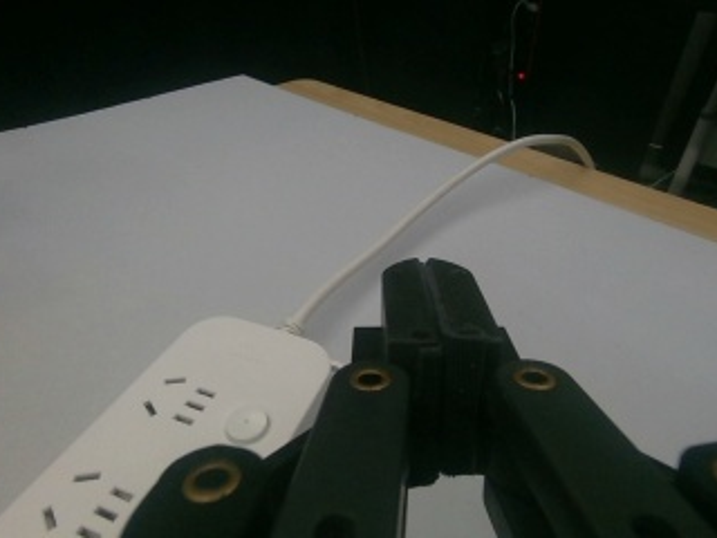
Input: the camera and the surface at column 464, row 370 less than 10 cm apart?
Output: Yes.
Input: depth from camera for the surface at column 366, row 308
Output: The range from the camera to the surface at column 366, row 308 is 27.0 cm.
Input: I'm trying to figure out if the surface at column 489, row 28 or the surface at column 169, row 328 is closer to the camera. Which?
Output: In the comparison between the surface at column 489, row 28 and the surface at column 169, row 328, the closer to the camera is the surface at column 169, row 328.
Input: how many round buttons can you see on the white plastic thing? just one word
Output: one
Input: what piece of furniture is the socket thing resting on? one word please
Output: table
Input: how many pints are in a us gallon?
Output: there are 8 pints in a us gallon.
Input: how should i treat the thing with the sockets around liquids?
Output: keep it dry
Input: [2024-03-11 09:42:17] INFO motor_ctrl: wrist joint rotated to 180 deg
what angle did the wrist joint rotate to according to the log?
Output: the wrist joint rotated to 180 deg.
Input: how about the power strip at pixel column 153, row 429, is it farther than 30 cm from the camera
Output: No.
